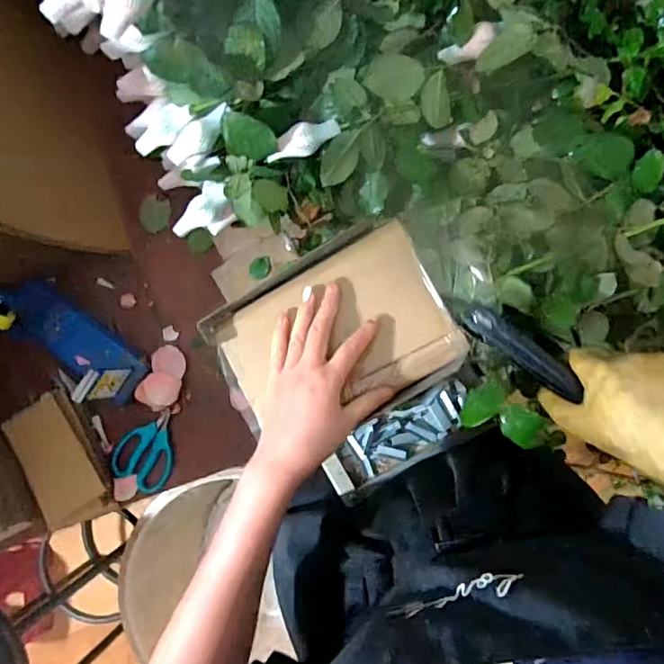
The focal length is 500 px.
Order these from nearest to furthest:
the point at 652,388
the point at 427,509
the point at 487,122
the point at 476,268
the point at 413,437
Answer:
the point at 652,388 < the point at 427,509 < the point at 476,268 < the point at 487,122 < the point at 413,437

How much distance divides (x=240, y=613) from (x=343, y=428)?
6.61 inches

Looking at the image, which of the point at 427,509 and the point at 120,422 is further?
the point at 120,422

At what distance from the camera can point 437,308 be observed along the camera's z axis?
1.576 ft

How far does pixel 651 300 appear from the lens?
50.1cm

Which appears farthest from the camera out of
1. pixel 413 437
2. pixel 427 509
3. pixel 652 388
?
pixel 413 437

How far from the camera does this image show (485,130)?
0.55 metres

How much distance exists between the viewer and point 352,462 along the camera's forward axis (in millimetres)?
628

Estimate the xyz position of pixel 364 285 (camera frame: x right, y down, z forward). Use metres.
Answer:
(0.032, -0.046, 0.493)

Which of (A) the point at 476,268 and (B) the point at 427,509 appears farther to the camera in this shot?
(A) the point at 476,268

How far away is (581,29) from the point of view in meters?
0.52

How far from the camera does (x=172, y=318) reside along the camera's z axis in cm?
66.6

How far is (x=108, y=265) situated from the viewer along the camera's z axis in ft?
2.22

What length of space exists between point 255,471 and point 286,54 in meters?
0.41

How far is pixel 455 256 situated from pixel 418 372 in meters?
0.12

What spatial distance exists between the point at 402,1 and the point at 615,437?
0.46 metres

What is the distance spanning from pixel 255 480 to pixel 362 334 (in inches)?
6.29

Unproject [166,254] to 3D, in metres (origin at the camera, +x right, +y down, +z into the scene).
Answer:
(-0.224, -0.105, 0.677)

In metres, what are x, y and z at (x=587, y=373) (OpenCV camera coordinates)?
(0.208, 0.034, 0.408)

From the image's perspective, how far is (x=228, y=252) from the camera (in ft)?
2.08

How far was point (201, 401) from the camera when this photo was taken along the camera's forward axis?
2.191 ft

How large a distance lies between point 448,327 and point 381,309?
65mm

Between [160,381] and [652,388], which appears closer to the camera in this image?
[652,388]
